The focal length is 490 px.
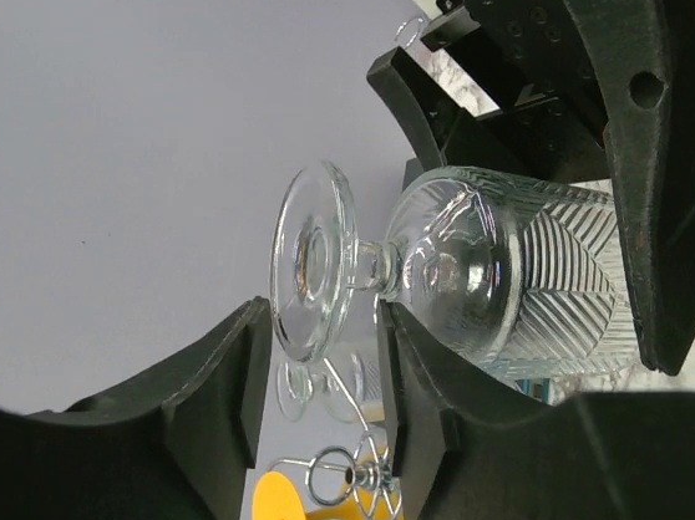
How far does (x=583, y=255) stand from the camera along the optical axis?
13.9 centimetres

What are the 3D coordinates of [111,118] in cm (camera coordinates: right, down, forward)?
(-30.6, -18.3, 62.4)

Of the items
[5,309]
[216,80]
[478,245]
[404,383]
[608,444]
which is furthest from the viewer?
[216,80]

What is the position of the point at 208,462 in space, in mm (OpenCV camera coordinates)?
(-24, 35, 84)

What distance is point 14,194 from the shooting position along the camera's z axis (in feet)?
1.832

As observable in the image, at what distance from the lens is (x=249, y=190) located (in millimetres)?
718

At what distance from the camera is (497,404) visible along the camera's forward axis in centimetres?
7.2

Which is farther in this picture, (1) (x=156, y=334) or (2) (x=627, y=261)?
(1) (x=156, y=334)

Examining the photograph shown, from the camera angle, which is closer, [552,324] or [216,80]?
[552,324]

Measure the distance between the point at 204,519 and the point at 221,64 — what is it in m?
0.733

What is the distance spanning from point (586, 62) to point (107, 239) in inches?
23.18

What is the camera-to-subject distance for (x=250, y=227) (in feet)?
2.340

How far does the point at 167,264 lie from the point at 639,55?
0.610 metres

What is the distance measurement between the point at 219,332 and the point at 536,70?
14.0cm

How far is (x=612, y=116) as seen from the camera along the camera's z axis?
134mm

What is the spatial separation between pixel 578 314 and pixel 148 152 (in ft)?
2.053

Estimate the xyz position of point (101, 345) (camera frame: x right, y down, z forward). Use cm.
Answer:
(-29.9, 10.4, 59.1)

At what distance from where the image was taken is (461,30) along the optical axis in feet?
0.601

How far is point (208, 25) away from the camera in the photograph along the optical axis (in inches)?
27.93

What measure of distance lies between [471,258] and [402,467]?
5.6cm

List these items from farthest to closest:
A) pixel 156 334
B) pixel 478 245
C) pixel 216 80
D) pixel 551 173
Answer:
pixel 216 80 > pixel 156 334 > pixel 551 173 > pixel 478 245

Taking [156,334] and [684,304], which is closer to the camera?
[684,304]

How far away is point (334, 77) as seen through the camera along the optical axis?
823 millimetres
